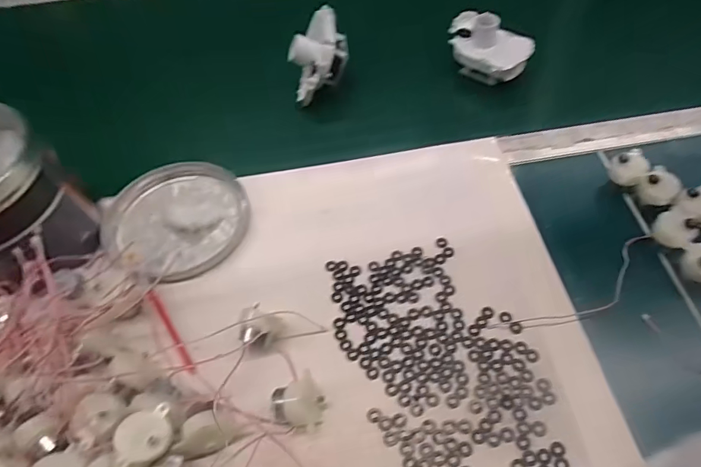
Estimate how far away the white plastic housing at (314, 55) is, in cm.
47.3
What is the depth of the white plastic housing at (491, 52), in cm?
48.9
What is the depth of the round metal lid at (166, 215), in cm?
40.9
